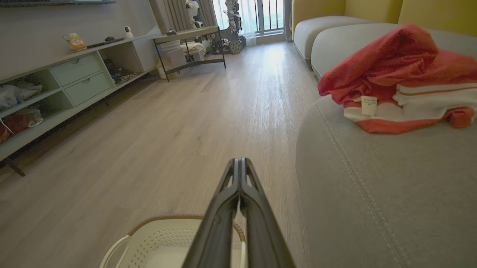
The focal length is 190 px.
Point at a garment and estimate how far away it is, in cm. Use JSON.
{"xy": [401, 62], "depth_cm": 23.9}
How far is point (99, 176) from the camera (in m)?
0.918
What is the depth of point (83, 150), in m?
1.176
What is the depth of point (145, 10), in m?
2.714
